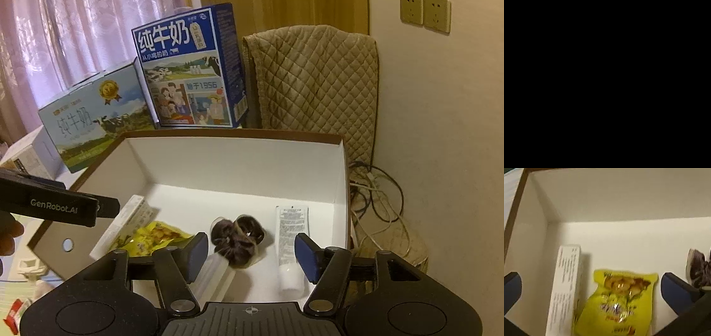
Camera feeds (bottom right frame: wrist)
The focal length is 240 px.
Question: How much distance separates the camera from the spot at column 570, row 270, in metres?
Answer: 0.266

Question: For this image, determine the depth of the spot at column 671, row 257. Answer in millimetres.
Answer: 313

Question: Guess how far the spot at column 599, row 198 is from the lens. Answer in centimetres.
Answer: 30.0

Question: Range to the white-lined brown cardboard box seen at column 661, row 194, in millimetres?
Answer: 296

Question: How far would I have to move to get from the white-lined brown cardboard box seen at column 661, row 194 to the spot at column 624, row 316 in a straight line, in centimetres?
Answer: 16.0

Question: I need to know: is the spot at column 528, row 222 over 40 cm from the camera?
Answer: nope

